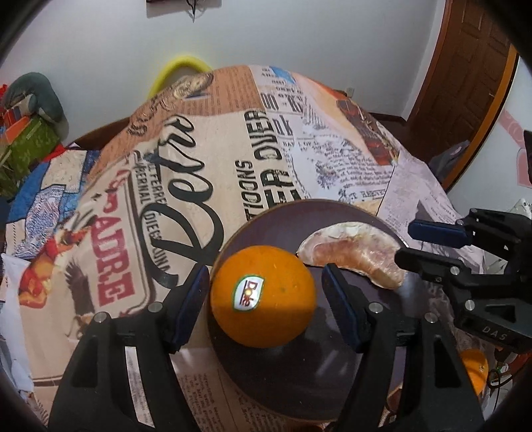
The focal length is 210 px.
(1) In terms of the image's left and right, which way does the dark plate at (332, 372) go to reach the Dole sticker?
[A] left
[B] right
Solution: A
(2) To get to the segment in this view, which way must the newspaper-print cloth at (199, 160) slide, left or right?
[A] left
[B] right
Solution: B
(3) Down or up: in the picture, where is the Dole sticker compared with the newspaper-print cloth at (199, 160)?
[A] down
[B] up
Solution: A
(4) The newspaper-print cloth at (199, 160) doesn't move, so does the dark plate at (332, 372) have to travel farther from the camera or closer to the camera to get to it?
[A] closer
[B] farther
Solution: B
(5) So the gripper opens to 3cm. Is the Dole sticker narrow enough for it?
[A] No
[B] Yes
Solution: B
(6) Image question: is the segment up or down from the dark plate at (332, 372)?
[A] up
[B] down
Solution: A
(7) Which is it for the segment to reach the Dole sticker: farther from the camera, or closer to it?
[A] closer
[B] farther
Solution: A
